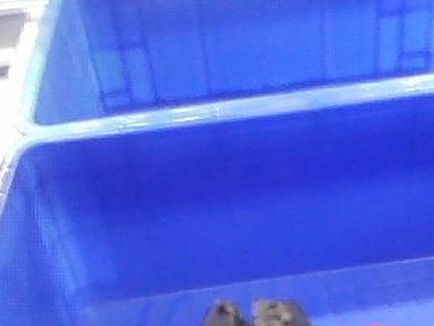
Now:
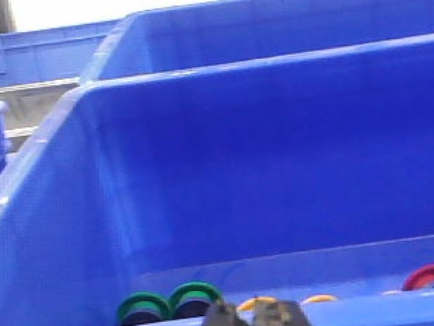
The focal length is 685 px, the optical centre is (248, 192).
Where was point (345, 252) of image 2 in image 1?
[289, 283]
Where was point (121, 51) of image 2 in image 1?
[55, 51]
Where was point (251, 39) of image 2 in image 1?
[192, 9]
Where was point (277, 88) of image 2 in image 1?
[226, 142]
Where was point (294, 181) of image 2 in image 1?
[242, 222]
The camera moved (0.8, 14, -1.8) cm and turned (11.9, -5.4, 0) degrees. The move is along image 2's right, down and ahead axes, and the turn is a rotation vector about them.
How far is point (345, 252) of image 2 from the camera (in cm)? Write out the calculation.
In image 1: (289, 283)
Lens distortion: small
Without the rotation = (289, 283) rotated by (-11.9, 5.4, 0) degrees = (358, 436)
Disparity in y = 436 - 252 = 184 px
Pixels from centre = 436 - 192 = 244 px
Depth = (focal length * move down - pixels from centre * move ahead) / disparity = (685 * 14 - 244 * (-1.8)) / 184 = (9590 - (-439.2)) / 184 = 10029.2 / 184 = 54.5 cm
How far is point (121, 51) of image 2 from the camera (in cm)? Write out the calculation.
In image 1: (55, 51)
Lens distortion: small
Without the rotation = (55, 51) rotated by (-11.9, 5.4, 0) degrees = (126, 197)
Disparity in y = 197 - 51 = 146 px
Pixels from centre = 197 - 192 = 5 px
Depth = (focal length * move down - pixels from centre * move ahead) / disparity = (685 * 14 - 5 * (-1.8)) / 146 = (9590 - (-9)) / 146 = 9599 / 146 = 65.7 cm
